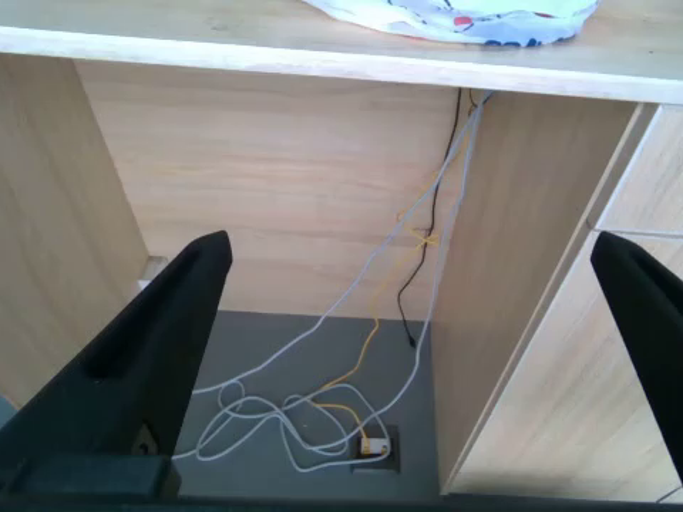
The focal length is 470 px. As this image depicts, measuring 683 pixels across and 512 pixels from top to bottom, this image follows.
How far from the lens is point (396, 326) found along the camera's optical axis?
1.349m

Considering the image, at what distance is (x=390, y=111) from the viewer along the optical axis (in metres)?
0.930

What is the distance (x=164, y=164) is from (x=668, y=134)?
0.958 meters

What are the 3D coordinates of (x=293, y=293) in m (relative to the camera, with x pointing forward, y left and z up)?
(1.345, 0.130, -0.106)

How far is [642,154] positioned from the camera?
379 mm

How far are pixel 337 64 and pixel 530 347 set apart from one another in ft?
1.404

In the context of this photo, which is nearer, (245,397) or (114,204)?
(114,204)

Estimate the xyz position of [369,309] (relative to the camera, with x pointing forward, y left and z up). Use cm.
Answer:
(135.7, -7.9, -15.2)

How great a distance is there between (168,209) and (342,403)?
2.060 ft

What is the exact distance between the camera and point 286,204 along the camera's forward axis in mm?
1119

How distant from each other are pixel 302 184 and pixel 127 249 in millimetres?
440

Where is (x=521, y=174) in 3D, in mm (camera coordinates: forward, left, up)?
(654, -250, 113)

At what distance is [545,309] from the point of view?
544mm

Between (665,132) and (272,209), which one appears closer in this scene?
(665,132)

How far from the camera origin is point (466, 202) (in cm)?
98.6

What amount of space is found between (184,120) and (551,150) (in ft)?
2.378

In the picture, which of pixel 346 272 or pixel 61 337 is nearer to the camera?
pixel 61 337

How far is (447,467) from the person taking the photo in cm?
99.5

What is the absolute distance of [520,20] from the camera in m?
0.361

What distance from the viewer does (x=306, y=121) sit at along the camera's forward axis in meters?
0.967

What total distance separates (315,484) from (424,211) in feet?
2.197

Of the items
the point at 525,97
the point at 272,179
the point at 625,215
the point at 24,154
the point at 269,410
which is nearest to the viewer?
the point at 625,215

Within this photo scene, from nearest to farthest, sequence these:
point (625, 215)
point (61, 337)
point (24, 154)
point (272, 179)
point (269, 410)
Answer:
point (625, 215) < point (24, 154) < point (61, 337) < point (272, 179) < point (269, 410)
